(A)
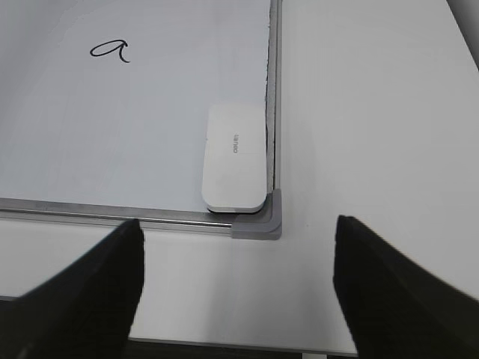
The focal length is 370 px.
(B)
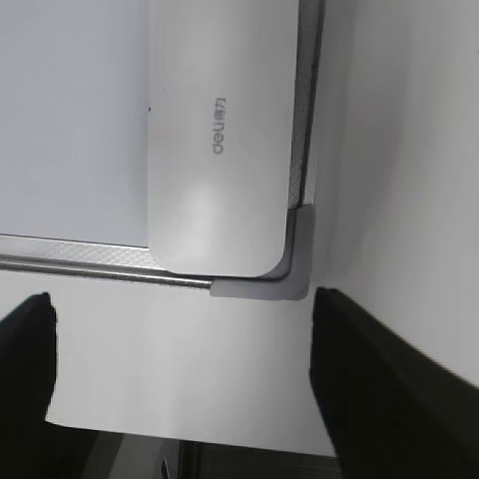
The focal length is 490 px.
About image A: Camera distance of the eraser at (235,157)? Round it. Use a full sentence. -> The distance between the lens and the eraser at (235,157) is 36 cm.
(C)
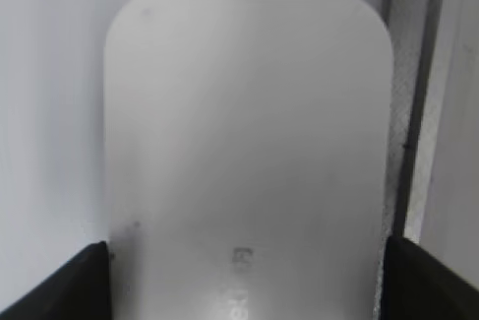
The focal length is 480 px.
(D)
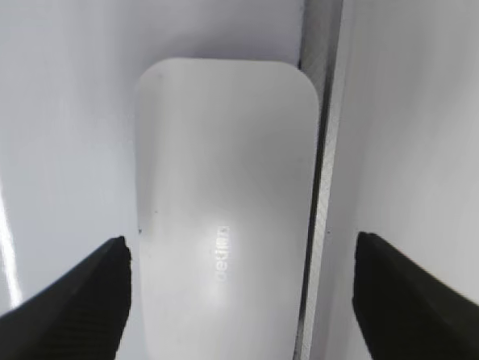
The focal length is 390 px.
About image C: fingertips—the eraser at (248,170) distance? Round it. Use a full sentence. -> From the end effector fingertips to the eraser at (248,170) it is 3 cm.
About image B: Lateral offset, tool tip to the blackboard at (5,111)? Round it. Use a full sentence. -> I need to move sideways to line up with the blackboard at (5,111), and the move is 9 cm to the left.
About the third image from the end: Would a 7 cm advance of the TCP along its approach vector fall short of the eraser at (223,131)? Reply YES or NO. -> YES.
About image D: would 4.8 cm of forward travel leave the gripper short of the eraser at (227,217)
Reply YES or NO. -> NO.
